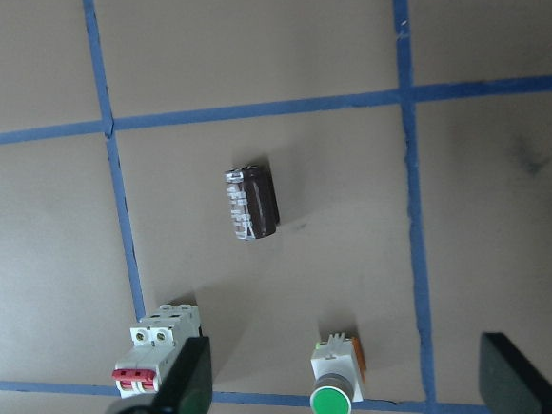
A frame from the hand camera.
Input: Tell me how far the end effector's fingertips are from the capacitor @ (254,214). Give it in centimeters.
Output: 15.6cm
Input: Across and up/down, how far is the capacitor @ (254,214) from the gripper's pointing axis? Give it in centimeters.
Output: left 4.9cm; up 2.3cm
